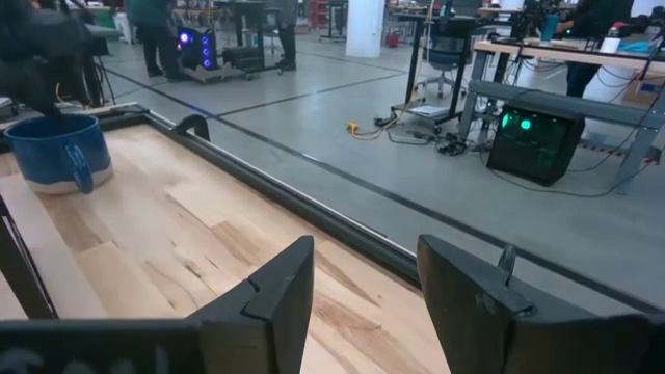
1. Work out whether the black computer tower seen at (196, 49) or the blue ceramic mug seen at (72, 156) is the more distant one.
the black computer tower
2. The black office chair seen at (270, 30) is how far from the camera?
491.1 centimetres
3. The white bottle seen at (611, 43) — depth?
221.3 centimetres
